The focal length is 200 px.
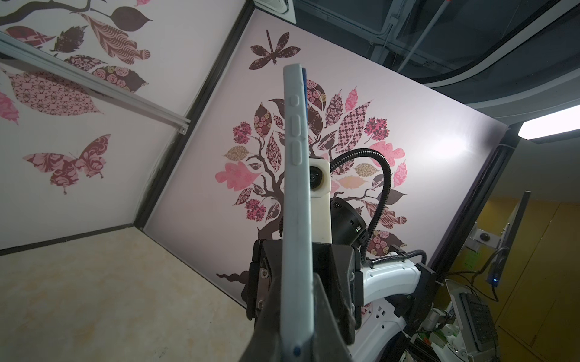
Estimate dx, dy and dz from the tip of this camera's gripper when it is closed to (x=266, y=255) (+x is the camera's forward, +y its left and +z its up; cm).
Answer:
(5.6, 1.9, -0.6)

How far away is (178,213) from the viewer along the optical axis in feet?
2.714

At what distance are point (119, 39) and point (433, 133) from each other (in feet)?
3.162

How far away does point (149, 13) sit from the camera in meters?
0.531

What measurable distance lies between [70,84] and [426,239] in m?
1.073

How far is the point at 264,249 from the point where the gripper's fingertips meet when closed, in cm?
6.7

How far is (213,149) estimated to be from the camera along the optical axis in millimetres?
823

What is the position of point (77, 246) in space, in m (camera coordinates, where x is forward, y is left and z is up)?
(0.568, 0.606, -0.195)

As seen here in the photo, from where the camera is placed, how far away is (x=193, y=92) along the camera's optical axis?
31.29 inches

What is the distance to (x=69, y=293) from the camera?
0.454m

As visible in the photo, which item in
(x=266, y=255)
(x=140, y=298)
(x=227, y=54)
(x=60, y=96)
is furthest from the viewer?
(x=227, y=54)

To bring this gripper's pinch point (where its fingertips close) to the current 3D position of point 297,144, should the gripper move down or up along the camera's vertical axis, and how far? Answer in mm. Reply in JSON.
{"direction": "up", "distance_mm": 62}

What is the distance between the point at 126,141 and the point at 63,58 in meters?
0.262

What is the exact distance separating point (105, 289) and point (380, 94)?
98.4 cm

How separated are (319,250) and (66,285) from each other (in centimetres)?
64.4

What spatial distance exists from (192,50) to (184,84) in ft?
0.373

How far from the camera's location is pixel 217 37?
0.772m

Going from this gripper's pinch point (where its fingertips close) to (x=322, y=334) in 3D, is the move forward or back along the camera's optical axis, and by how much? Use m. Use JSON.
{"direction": "back", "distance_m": 0.030}

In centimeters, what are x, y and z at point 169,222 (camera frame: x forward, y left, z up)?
(83.1, 50.7, -19.1)

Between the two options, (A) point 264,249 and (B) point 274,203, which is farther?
(B) point 274,203

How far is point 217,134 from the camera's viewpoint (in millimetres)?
825

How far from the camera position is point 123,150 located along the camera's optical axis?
663mm

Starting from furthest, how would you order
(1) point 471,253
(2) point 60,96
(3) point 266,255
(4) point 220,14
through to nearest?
1. (4) point 220,14
2. (1) point 471,253
3. (2) point 60,96
4. (3) point 266,255

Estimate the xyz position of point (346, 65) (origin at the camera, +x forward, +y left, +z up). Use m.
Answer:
(0.767, -0.203, 0.379)

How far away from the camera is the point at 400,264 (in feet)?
1.255

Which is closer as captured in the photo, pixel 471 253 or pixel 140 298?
pixel 140 298

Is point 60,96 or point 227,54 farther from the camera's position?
point 227,54
